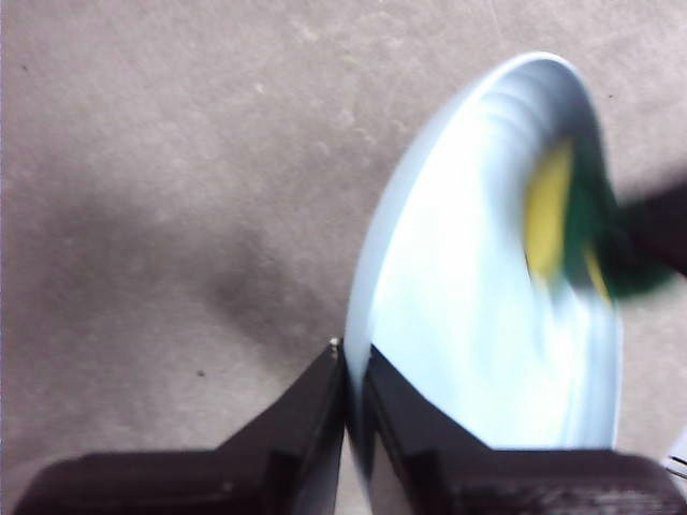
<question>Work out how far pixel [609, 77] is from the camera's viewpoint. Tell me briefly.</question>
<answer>Measured from the camera, pixel [609, 77] is 52.1 cm away.</answer>
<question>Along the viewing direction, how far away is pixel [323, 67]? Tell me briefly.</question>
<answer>The estimated depth of pixel [323, 67] from the camera is 41.7 cm.</answer>
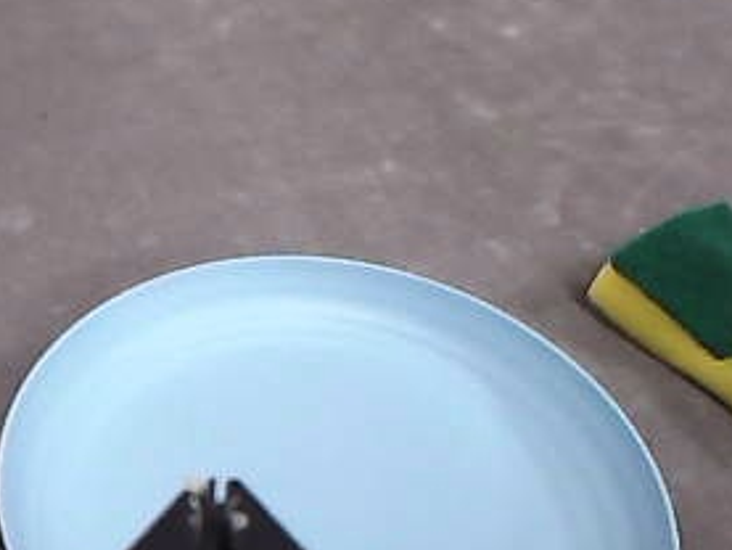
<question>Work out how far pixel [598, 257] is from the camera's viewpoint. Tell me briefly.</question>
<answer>Measured from the camera, pixel [598, 257] is 52.5 cm away.</answer>
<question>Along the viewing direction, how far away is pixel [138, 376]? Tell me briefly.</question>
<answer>The estimated depth of pixel [138, 376] from the camera is 40.7 cm.</answer>
